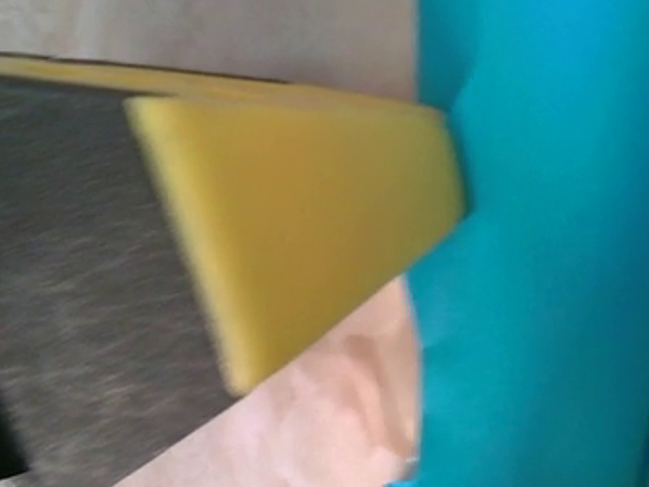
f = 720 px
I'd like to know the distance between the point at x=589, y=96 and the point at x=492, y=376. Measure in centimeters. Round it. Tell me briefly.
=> 4 cm
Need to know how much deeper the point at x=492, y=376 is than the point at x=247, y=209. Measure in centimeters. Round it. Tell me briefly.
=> About 2 cm further away.
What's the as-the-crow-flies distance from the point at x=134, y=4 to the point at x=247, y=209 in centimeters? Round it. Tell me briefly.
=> 15 cm
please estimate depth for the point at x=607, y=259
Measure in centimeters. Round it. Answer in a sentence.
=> I'd say 7 cm.
